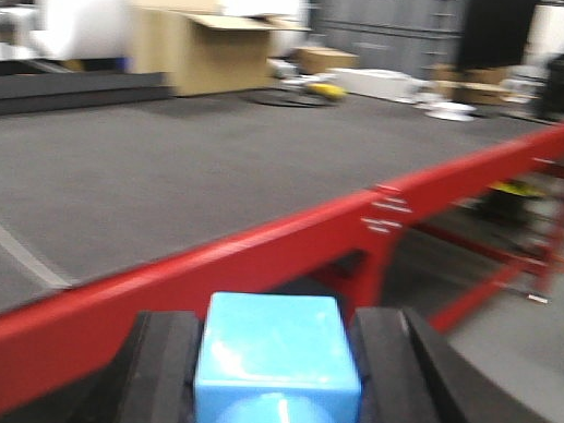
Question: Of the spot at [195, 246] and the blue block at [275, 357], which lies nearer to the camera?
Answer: the blue block at [275, 357]

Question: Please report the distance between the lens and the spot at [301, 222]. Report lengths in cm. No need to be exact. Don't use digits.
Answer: ninety centimetres

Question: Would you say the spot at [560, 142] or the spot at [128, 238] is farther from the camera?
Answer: the spot at [560, 142]

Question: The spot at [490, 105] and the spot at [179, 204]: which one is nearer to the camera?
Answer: the spot at [179, 204]

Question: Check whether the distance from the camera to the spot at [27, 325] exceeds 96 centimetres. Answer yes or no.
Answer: no

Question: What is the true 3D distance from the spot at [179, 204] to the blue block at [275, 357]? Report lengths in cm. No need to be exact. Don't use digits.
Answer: eighty-four centimetres

